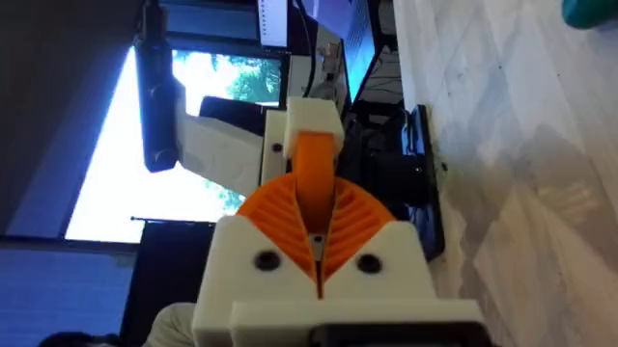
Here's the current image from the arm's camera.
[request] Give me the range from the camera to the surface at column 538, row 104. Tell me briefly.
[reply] It's 0.8 feet away.
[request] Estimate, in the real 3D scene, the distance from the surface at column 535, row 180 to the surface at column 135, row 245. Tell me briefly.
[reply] 8.8 feet
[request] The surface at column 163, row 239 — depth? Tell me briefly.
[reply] 6.7 feet or so.
